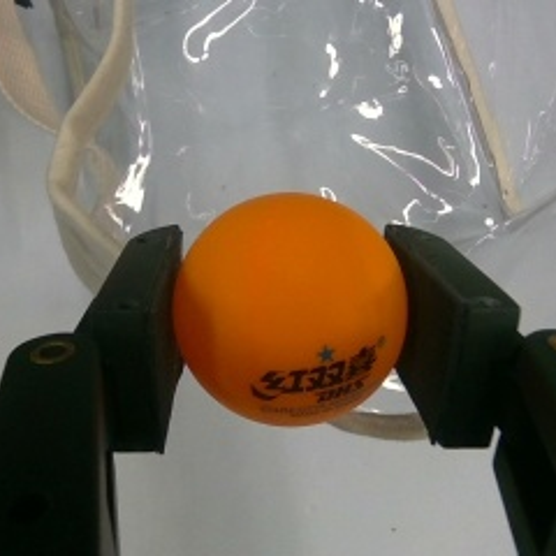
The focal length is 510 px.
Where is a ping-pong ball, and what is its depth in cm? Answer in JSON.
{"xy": [290, 297], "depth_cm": 8.3}
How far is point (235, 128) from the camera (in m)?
0.326
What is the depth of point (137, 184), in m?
0.333
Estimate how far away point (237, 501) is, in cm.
31.0
